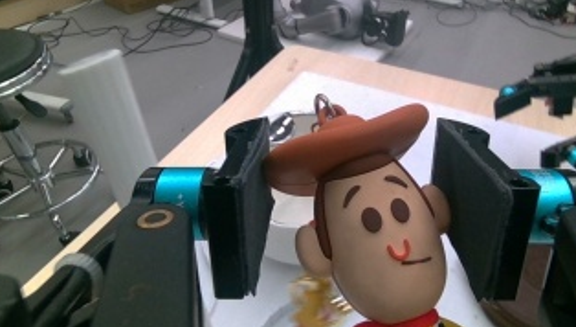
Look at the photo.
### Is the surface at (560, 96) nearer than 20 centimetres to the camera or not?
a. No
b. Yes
a. No

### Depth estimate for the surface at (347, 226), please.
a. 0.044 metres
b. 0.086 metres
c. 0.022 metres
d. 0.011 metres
b. 0.086 metres

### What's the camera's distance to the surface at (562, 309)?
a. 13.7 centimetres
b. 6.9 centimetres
b. 6.9 centimetres

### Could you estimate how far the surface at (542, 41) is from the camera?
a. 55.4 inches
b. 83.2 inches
b. 83.2 inches

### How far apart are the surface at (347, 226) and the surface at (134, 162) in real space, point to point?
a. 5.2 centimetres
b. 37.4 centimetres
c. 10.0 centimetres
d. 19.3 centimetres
c. 10.0 centimetres

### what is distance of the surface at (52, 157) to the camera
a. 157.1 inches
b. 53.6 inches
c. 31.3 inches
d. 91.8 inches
b. 53.6 inches

